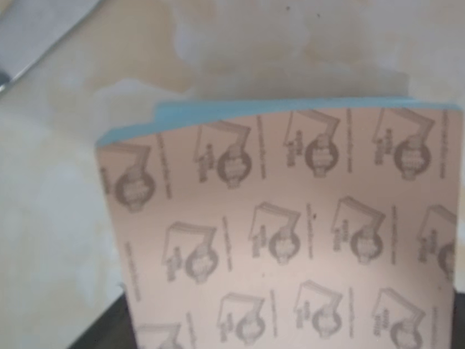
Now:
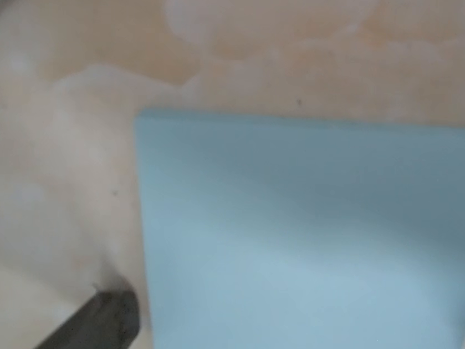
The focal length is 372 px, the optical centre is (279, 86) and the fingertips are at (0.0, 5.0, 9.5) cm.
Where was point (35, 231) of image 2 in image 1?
[70, 204]
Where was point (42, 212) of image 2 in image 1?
[78, 188]
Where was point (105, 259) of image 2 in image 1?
[123, 226]
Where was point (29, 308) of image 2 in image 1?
[58, 270]
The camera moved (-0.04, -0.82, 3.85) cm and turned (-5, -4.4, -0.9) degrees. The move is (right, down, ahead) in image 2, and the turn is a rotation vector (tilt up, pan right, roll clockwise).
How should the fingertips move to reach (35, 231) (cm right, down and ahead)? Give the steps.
In image 1: (70, 204)
Lens distortion: small
Corrected for the turn = (70, 204) rotated by (5, 4.4, 0.9) degrees = (109, 163)
Disparity in x = 109 - 35 = 74 px
Pixels from centre = 109 - 279 = -170 px
Depth = (focal length * move right - pixels from centre * move ahead) / disparity = (372 * (-0.04) - (-170) * 3.85) / 74 = (-14.88 - (-654.5)) / 74 = 639.62 / 74 = 8.6 cm
Right of the camera ~ -5.7 cm
Down from the camera ~ 3.1 cm
Offset = (right, down, depth) - fingertips = (-5.7, 3.1, 8.6) - (0.0, 5.0, 9.5) = (-5.7, -1.9, -0.9) cm
Between the fingers? no
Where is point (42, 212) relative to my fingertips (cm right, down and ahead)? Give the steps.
In image 1: (78, 188)
Lens distortion: small
Corrected for the turn = (78, 188) rotated by (5, 4.4, 0.9) degrees = (116, 148)
Disparity in x = 116 - 42 = 74 px
Pixels from centre = 116 - 279 = -163 px
Depth = (focal length * move right - pixels from centre * move ahead) / disparity = (372 * (-0.04) - (-163) * 3.85) / 74 = (-14.88 - (-627.55)) / 74 = 612.67 / 74 = 8.3 cm
Right of the camera ~ -5.3 cm
Down from the camera ~ 2.6 cm
Offset = (right, down, depth) - fingertips = (-5.3, 2.6, 8.3) - (0.0, 5.0, 9.5) = (-5.3, -2.4, -1.2) cm
Between the fingers? no
